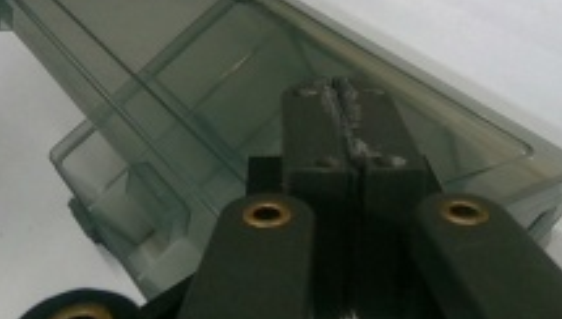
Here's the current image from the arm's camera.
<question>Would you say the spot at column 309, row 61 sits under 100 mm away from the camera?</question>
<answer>No</answer>
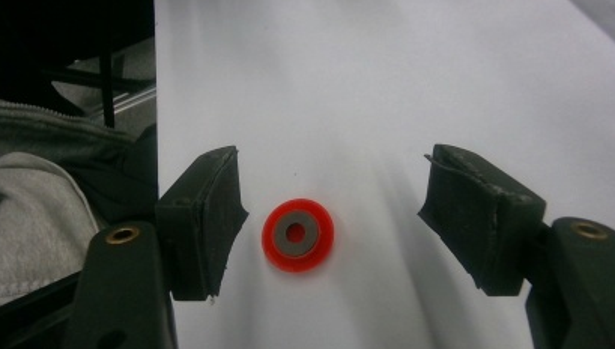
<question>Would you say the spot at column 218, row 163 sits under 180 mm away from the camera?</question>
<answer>Yes</answer>
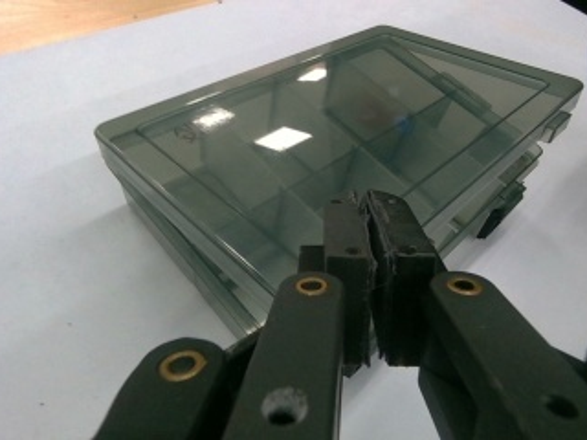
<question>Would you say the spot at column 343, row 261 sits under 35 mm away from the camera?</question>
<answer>No</answer>
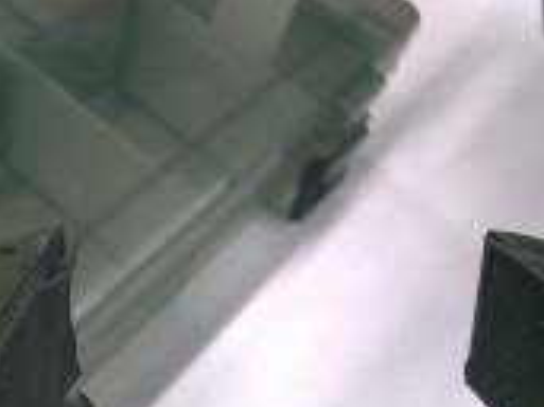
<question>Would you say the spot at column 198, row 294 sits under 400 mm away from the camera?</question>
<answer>Yes</answer>
